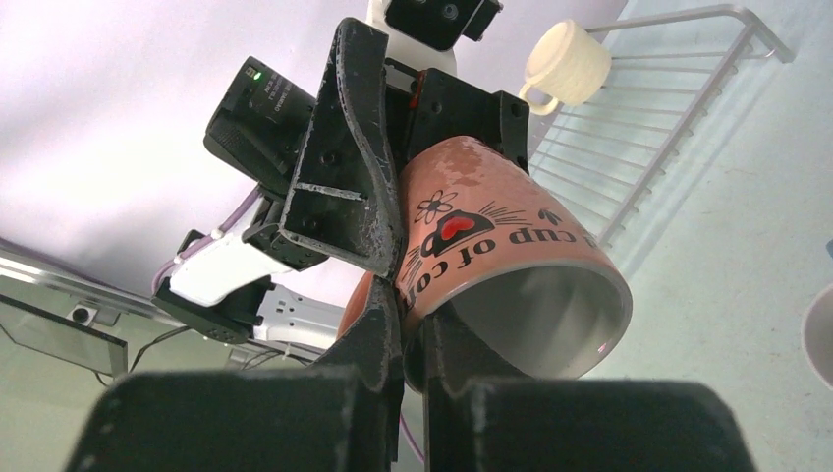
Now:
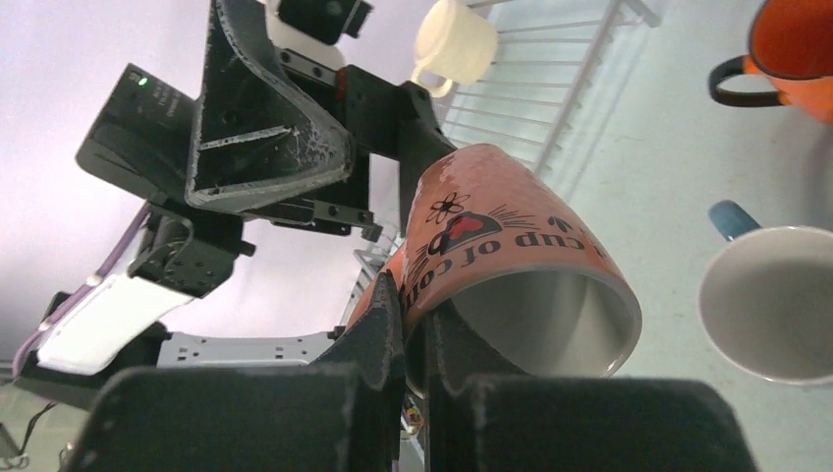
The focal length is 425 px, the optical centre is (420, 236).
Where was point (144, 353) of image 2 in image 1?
[252, 298]
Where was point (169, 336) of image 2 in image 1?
[273, 287]
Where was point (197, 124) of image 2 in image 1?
moved
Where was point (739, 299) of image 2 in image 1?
out of view
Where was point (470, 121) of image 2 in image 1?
[570, 140]
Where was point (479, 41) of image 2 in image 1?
[592, 65]
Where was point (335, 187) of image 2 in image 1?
hidden
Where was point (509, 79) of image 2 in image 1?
[617, 103]
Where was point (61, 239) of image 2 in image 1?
[195, 199]
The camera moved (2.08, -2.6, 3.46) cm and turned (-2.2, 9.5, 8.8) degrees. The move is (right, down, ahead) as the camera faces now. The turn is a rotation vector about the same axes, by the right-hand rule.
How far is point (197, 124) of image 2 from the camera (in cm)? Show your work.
Match in image 1: it moved, so can't triangulate
Depth ≈ 17.4 cm
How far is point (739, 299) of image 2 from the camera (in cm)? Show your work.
Match in image 1: out of view, so can't triangulate
Depth ≈ 25.3 cm
